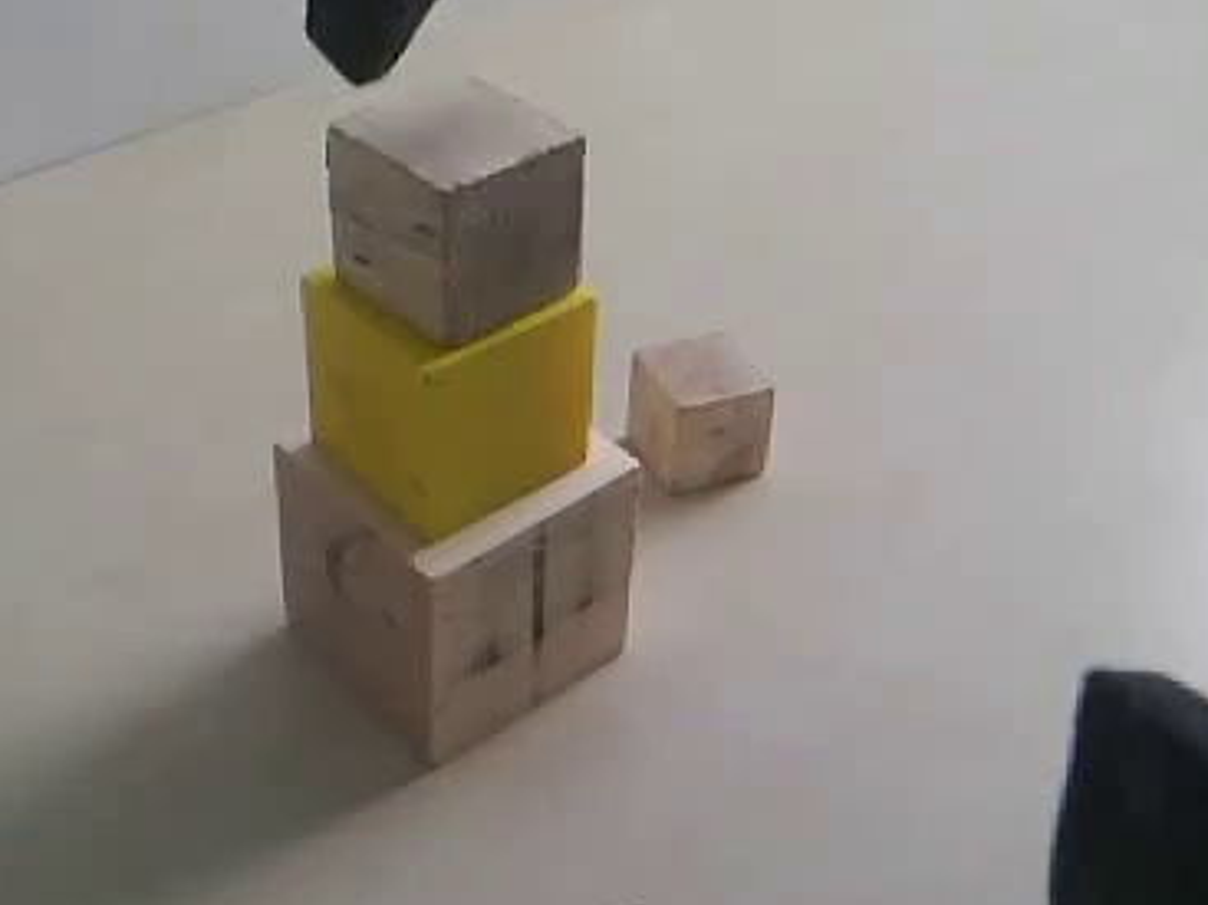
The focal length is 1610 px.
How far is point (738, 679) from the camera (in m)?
0.513
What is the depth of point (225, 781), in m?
0.481
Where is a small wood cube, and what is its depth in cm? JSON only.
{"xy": [455, 185], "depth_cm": 40.2}
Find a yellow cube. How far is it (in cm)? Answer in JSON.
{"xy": [449, 432], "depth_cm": 43.3}
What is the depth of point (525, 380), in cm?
44.3
